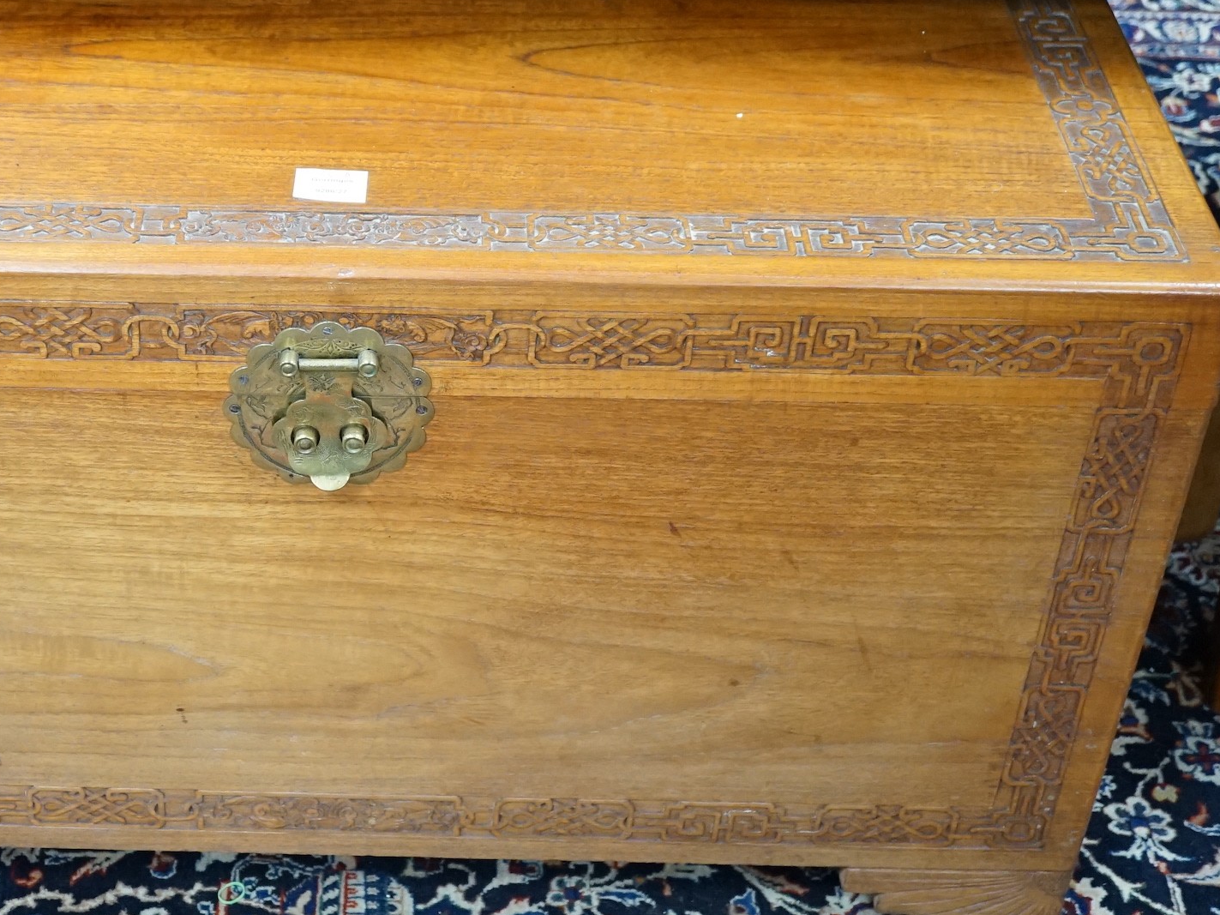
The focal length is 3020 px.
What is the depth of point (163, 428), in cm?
175.4
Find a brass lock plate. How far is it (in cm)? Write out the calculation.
Location: (330, 405)
Edges: (225, 405), (432, 406)
Size in pixels = √((432 − 225)² + (406 − 405)²) = 207 px
Actual size ≈ 11.9 cm
Depth = focal length × actual size ÷ size in pixels = 3020 × 11.9 ÷ 207 = 173.6 cm
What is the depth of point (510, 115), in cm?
180.1
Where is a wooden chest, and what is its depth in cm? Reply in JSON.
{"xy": [336, 400], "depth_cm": 172.7}
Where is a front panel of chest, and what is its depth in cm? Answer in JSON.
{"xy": [338, 626], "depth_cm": 184.2}
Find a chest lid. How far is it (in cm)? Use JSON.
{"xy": [339, 117], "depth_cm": 179.6}
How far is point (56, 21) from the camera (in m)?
1.870
